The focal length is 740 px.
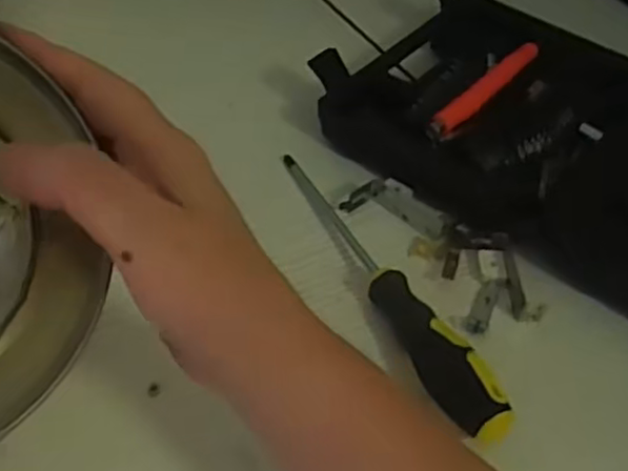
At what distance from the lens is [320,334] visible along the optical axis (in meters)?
0.242

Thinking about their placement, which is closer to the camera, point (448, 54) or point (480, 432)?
point (480, 432)

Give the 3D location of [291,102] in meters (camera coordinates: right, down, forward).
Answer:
(-0.016, -0.095, 0.527)

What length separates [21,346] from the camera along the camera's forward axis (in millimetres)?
222

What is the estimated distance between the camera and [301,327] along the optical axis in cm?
23.6

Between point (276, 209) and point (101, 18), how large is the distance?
24.7 centimetres

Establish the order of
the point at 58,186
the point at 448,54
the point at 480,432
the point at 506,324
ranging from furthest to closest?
the point at 448,54 → the point at 506,324 → the point at 480,432 → the point at 58,186

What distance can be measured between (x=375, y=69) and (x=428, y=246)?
0.144 meters

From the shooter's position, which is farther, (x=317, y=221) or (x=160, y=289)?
(x=317, y=221)

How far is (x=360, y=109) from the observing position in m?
0.486

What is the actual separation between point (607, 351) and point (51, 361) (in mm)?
297

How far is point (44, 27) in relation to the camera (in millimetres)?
566

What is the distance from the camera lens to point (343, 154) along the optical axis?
48.6cm

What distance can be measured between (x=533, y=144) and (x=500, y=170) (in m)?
0.036

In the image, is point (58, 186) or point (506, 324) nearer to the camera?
point (58, 186)

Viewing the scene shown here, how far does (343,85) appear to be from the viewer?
493mm

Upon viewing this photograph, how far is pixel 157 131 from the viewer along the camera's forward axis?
235mm

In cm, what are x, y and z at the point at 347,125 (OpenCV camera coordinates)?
(2.2, -7.2, 48.1)

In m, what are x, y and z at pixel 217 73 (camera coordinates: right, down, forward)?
(-0.073, -0.122, 0.555)

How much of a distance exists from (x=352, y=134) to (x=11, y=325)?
29.9cm

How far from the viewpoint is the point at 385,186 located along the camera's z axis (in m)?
0.458

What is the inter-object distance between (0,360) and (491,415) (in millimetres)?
217

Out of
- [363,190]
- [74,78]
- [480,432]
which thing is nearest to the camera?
[74,78]
